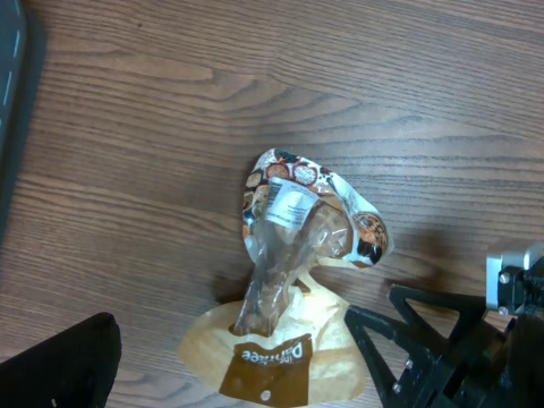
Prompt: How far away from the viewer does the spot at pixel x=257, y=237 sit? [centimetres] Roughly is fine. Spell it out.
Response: thirty centimetres

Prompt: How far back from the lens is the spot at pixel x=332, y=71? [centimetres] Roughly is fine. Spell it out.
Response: thirty-two centimetres

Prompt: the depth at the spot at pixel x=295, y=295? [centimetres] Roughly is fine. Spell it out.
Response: twenty-nine centimetres

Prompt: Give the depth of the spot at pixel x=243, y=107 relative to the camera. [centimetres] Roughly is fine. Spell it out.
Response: thirty-three centimetres

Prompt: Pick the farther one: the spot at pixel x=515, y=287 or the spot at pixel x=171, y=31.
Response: the spot at pixel x=171, y=31

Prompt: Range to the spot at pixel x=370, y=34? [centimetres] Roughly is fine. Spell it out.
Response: thirty-one centimetres

